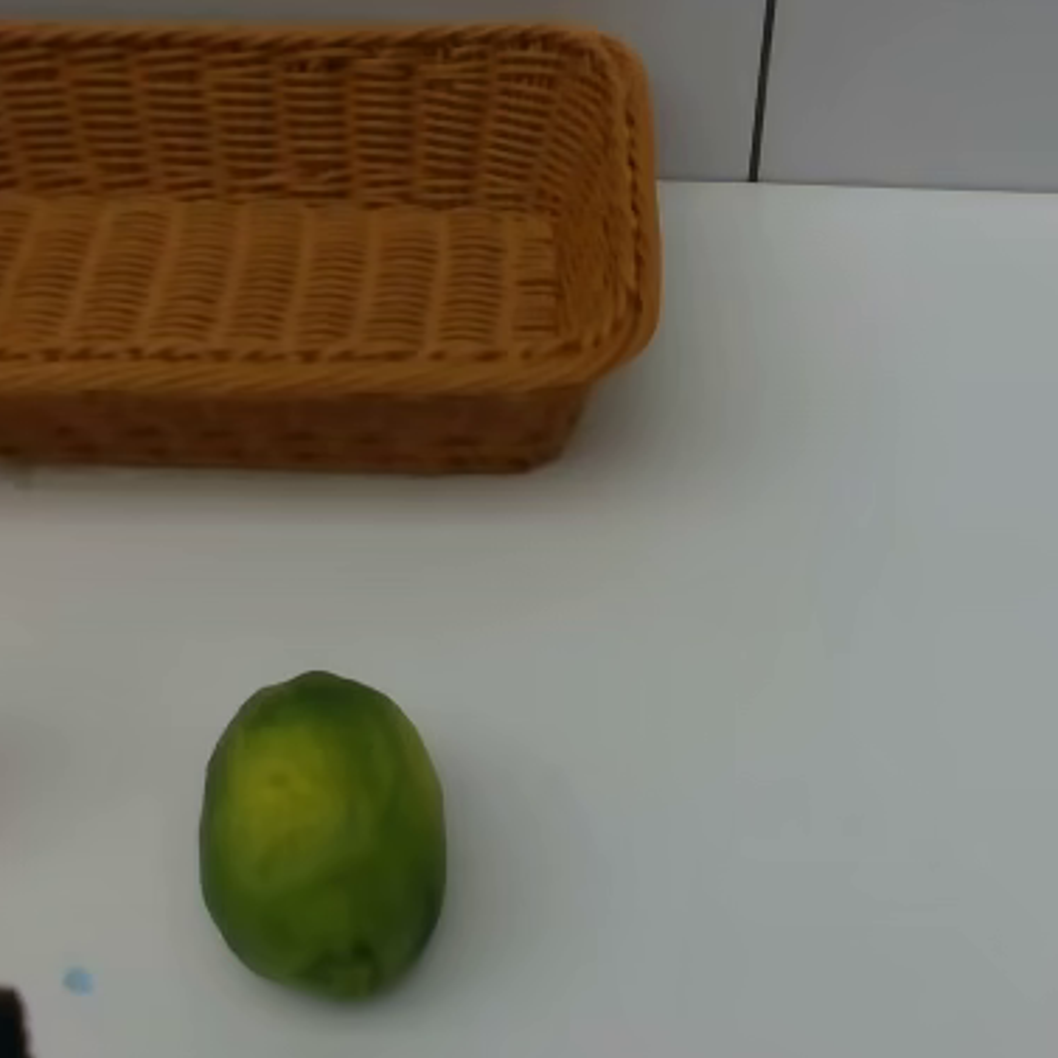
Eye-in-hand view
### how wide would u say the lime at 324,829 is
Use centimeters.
Close to 5.6 centimeters.

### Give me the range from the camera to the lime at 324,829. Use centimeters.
Estimated at 38.5 centimeters.

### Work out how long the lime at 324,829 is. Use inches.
About 3.1 inches.

